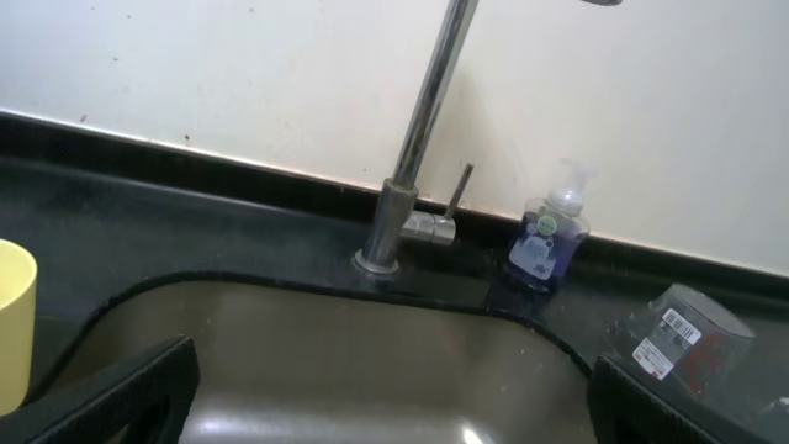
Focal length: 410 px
The straight-line distance between the gripper tips and the soap bottle @ <550, 241> is 42 centimetres.
